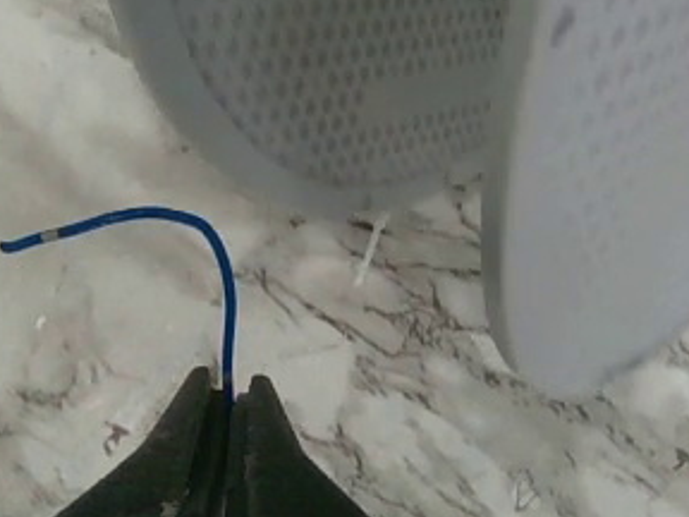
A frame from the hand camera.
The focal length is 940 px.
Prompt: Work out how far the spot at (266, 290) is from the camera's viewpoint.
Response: 262 millimetres.

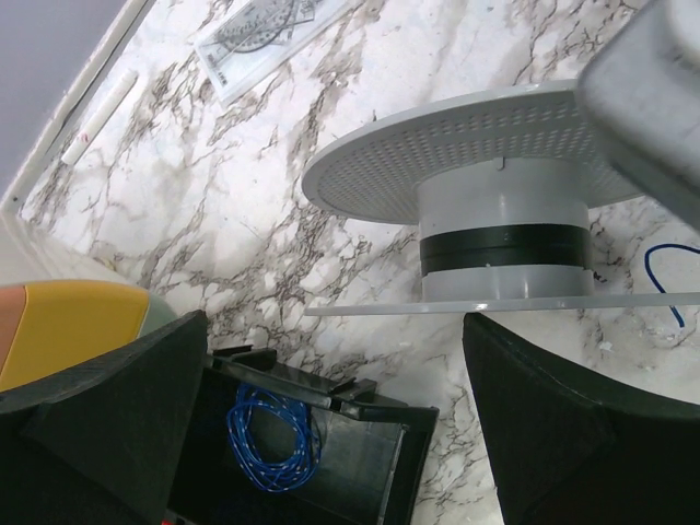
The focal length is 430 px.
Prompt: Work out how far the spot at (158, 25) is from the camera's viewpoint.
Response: 442 millimetres.

